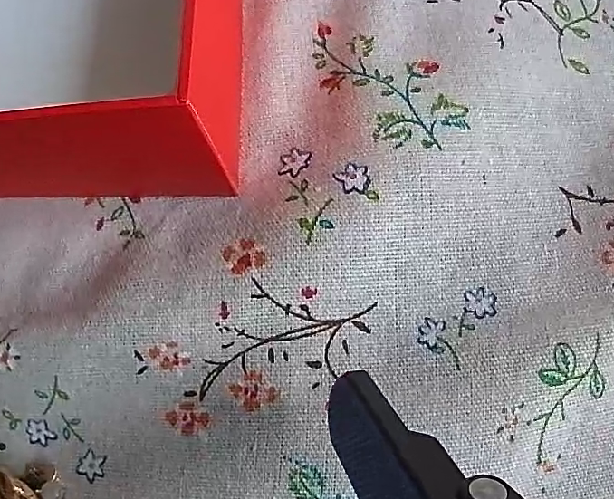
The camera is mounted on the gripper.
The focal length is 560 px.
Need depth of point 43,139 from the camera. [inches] 4.3 in.
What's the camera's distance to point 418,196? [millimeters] 144 mm.
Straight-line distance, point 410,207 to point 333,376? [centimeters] 4.7 cm.
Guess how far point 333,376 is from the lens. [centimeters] 13.9 cm.
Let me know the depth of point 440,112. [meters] 0.149 m.
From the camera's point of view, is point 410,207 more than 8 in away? No.
